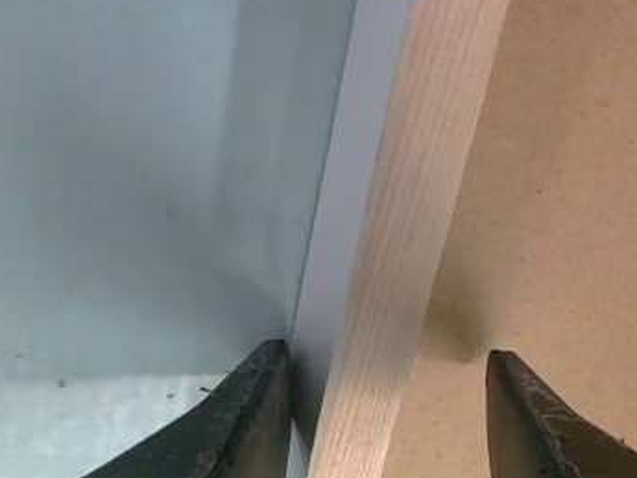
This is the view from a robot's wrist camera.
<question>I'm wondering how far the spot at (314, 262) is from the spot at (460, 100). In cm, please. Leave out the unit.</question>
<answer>3.8</answer>
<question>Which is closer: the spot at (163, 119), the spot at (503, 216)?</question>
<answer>spot at (163, 119)</answer>
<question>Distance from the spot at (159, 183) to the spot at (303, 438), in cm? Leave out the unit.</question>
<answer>5.3</answer>
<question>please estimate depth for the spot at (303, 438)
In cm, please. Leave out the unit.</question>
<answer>14.6</answer>
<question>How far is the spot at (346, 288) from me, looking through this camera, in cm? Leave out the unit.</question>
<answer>13.3</answer>
